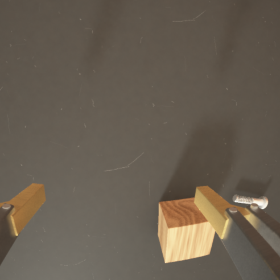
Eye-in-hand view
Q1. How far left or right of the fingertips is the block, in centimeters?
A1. It comes to 5.1 cm to the right.

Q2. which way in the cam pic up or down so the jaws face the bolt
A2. Move the hand down.

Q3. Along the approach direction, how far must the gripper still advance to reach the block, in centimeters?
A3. Something like 0.9 cm.

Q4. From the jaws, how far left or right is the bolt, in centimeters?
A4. That's 16.1 cm to the right.

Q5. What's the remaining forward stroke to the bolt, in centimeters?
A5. Estimated 4.1 cm.

